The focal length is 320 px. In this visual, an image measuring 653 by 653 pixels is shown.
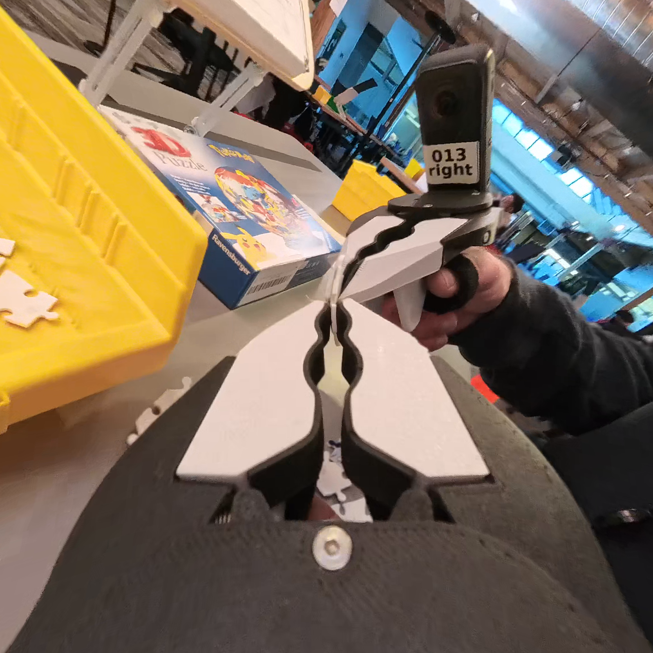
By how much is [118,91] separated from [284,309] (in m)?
0.416

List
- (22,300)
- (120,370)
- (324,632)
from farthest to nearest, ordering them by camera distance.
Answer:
(22,300), (120,370), (324,632)

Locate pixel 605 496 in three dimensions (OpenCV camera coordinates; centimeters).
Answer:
(23.3, 14.0, 25.4)

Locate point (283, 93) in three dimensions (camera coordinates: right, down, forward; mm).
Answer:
(-420, -2352, 3203)

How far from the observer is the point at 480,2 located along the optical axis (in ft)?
11.200

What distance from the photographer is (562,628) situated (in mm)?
40

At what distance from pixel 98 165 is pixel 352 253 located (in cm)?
13.0

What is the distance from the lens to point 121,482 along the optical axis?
63mm

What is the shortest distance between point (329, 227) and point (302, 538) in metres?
0.593

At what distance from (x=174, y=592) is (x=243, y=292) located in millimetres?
235

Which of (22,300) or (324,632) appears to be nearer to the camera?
(324,632)

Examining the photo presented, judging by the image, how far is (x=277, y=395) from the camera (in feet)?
0.267

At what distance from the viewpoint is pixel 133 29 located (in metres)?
0.272

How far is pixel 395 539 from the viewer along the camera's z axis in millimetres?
49

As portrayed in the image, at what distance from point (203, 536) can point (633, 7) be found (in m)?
4.534

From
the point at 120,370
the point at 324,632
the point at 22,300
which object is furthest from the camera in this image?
the point at 22,300

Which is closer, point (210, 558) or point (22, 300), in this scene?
point (210, 558)

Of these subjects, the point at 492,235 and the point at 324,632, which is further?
the point at 492,235

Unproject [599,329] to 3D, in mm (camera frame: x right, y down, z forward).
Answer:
(294, 3, 329)

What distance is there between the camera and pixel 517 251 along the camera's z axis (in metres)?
2.619

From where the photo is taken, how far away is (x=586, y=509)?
25.9 centimetres

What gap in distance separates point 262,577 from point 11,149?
251 millimetres

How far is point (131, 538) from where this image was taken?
5.4 cm
